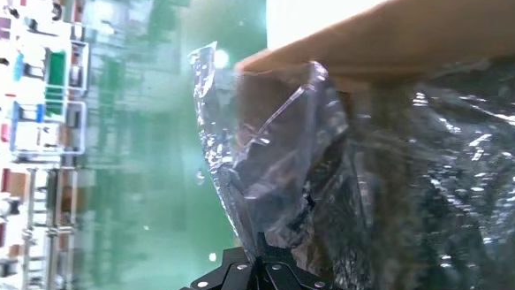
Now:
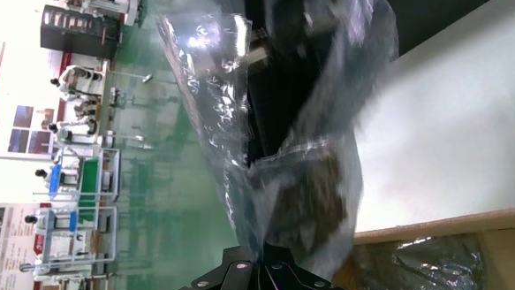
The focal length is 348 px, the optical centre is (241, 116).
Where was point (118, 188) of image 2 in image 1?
[87, 84]
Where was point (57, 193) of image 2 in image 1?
[22, 83]
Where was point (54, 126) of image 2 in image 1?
[15, 11]
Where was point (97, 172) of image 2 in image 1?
[65, 66]
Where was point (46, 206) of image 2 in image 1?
[10, 96]
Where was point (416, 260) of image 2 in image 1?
[455, 92]
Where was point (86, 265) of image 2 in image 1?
[54, 156]
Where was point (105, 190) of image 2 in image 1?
[73, 85]
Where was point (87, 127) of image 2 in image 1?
[52, 13]
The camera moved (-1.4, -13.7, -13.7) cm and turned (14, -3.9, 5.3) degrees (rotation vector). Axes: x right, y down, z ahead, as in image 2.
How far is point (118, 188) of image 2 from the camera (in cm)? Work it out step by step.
Match in image 1: (87, 84)
Lens distortion: small
Corrected for the turn = (87, 84) rotated by (-14, 3.9, -5.3) degrees = (115, 182)
Parallax in y = 182 − 188 = -6 px, too small to triangulate
Depth ≈ 625.3 cm
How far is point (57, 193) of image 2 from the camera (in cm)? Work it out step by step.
Match in image 1: (22, 83)
Lens distortion: small
Corrected for the turn = (22, 83) rotated by (-14, 3.9, -5.3) degrees = (53, 187)
Parallax in y = 187 − 193 = -6 px, too small to triangulate
Depth ≈ 575.7 cm
